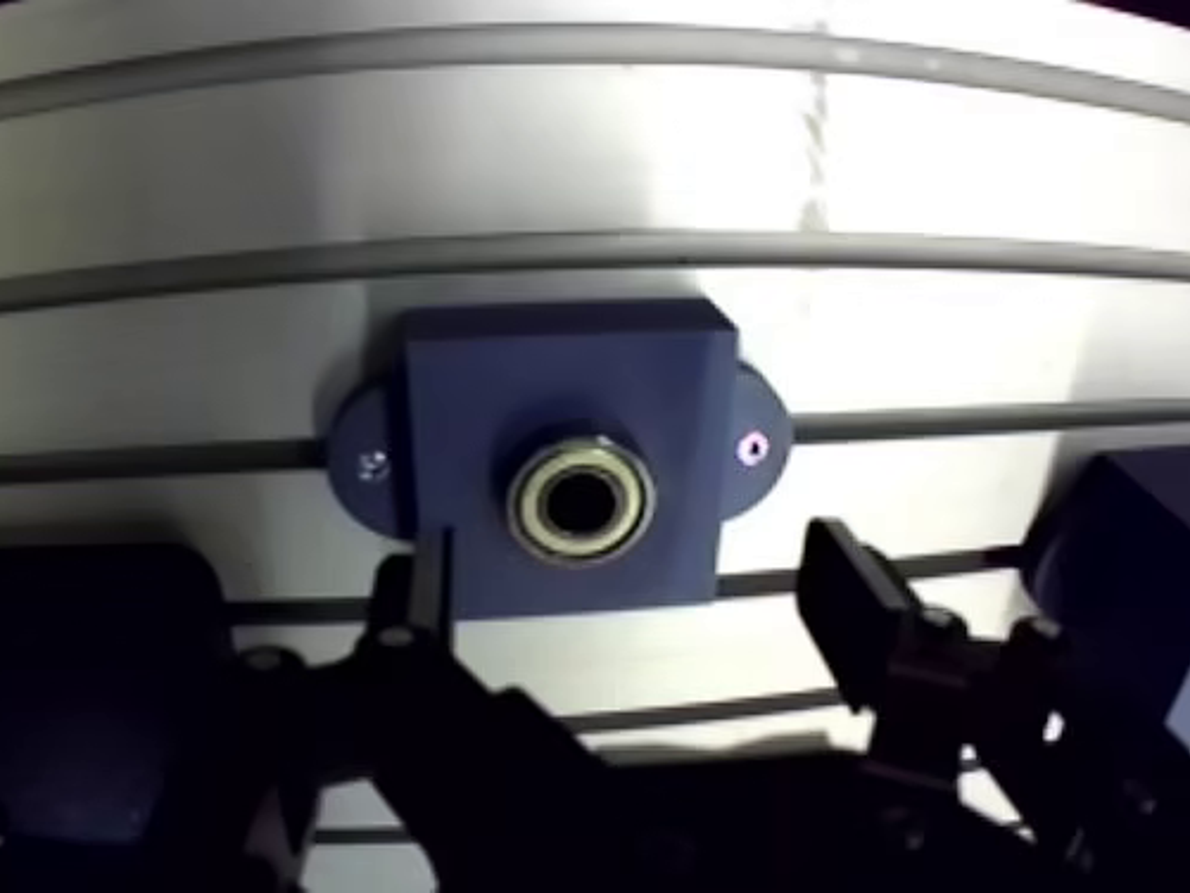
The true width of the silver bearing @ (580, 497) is 3.3 centimetres.
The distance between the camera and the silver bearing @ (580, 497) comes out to 20.9 centimetres.
